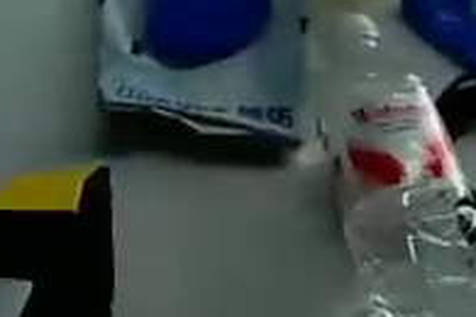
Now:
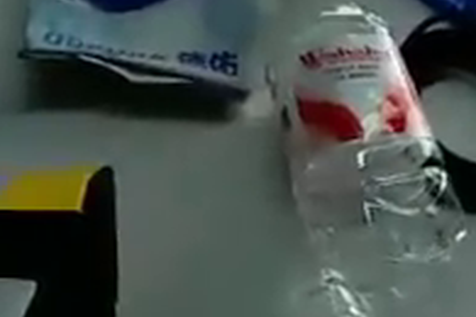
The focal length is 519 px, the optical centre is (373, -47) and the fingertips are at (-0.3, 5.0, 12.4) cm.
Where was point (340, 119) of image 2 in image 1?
[387, 166]
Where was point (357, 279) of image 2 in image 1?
[399, 303]
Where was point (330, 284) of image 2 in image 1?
[376, 307]
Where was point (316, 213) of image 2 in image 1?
[363, 246]
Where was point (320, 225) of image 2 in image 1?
[367, 257]
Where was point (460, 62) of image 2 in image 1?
out of view
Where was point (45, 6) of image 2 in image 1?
[114, 62]
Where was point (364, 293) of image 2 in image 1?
[406, 316]
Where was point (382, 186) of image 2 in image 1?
[423, 222]
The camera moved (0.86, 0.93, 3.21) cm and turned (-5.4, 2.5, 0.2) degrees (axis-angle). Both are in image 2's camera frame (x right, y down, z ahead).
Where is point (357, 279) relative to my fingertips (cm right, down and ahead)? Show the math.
Same point in image 1: (399, 303)
Lens distortion: too large to triangulate
Depth by eye: about 17.4 cm
Right of the camera: about -0.6 cm
Down from the camera: about 12.7 cm
From the fingertips = (right, down, depth) - fingertips = (-0.6, 12.7, 17.4) - (-0.3, 5.0, 12.4) = (-0.3, 7.7, 5.0) cm
Is that point where the fingertips would close? no
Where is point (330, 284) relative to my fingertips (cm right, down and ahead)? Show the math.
Same point in image 1: (376, 307)
Lens distortion: too large to triangulate
Depth by eye: about 17.0 cm
Right of the camera: about -1.7 cm
Down from the camera: about 12.7 cm
From the fingertips = (right, down, depth) - fingertips = (-1.7, 12.7, 17.0) - (-0.3, 5.0, 12.4) = (-1.4, 7.7, 4.6) cm
Is that point where the fingertips would close? no
